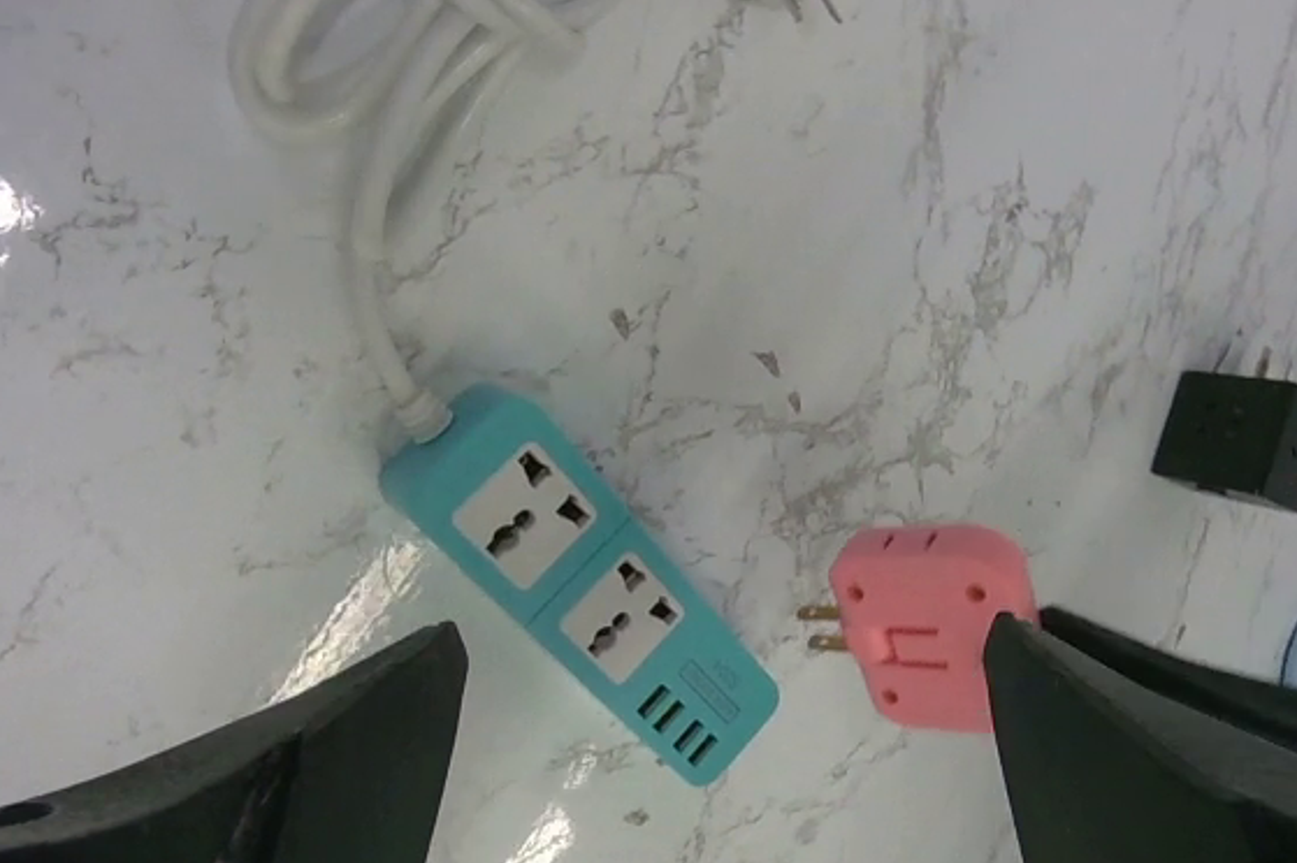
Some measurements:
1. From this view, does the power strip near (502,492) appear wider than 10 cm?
no
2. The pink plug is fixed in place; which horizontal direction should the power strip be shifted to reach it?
right
